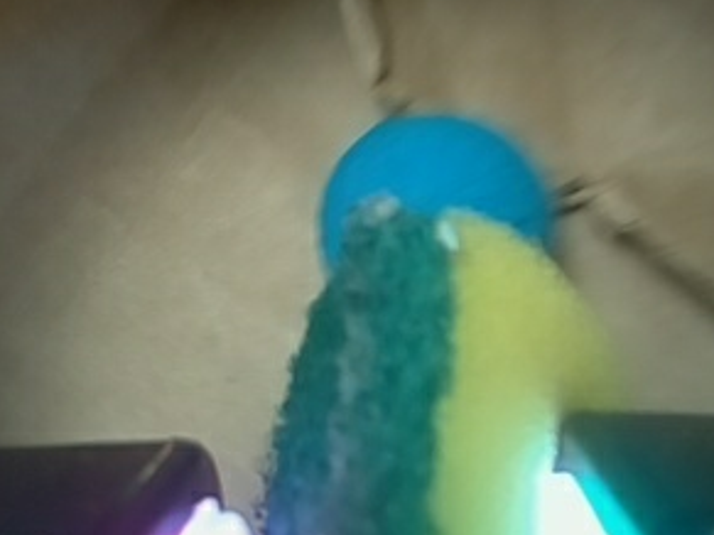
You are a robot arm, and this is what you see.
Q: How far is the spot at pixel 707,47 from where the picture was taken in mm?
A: 170
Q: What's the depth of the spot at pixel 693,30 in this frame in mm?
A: 170
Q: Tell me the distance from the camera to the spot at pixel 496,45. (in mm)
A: 168
